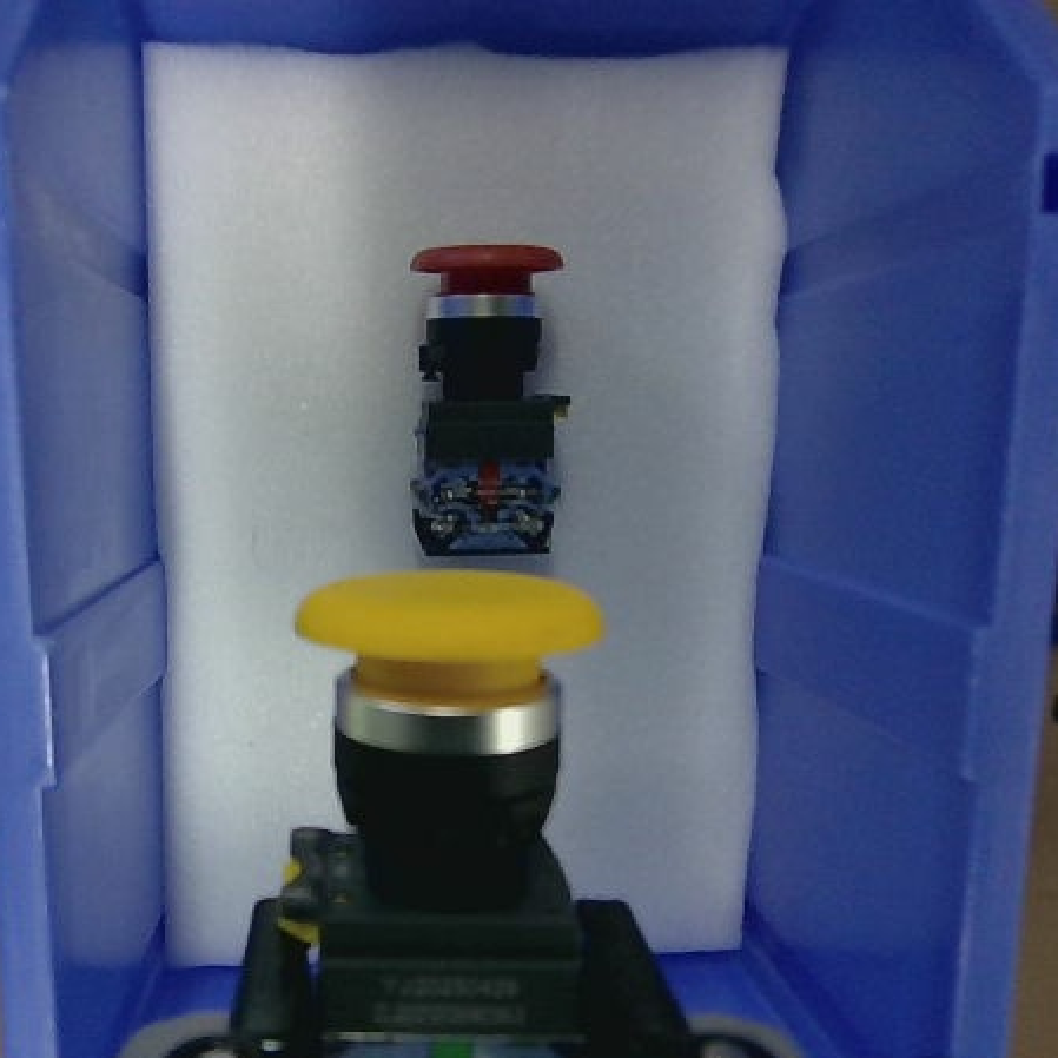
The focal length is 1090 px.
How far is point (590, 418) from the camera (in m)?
0.30
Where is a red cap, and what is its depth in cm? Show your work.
Pixel: (477, 269)
Opposite edges: (413, 269), (554, 269)
Size in the image = 554 - 413 = 141 px
Actual size ≈ 3.5 cm
Depth = focal length * actual size / size in the image = 1090 * 3.5 / 141 = 27.1 cm
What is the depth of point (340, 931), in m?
0.13
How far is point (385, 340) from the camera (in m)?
0.30
